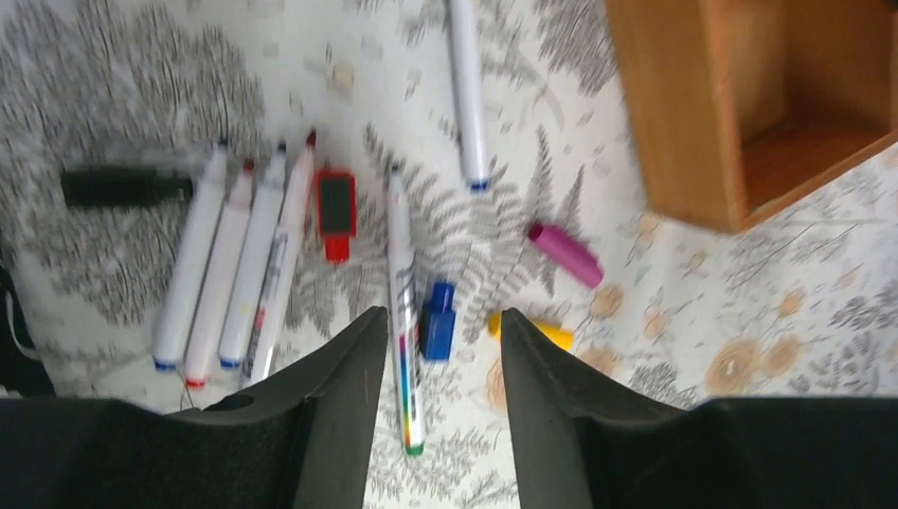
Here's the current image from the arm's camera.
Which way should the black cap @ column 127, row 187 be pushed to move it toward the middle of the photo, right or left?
right
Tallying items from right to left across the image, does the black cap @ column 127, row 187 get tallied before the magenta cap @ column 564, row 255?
no
